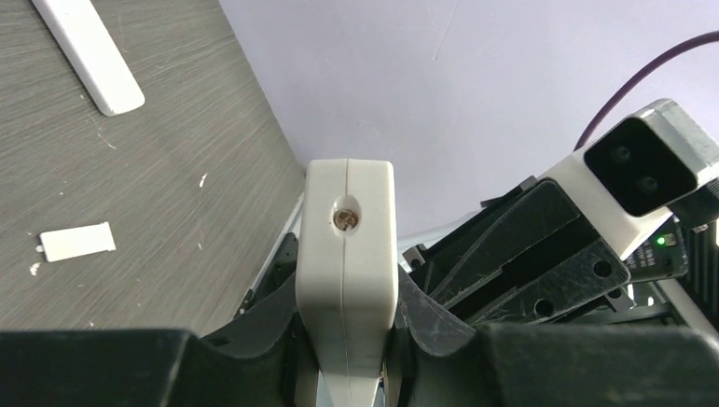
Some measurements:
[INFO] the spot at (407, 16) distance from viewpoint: 68.0 cm
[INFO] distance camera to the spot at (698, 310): 383.1 cm
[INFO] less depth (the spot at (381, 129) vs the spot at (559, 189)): the spot at (559, 189)
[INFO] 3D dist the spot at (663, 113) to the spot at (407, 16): 57.4 cm
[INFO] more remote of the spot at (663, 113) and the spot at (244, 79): the spot at (244, 79)
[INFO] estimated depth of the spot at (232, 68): 65.9 cm
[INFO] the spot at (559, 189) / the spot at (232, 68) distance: 59.4 cm
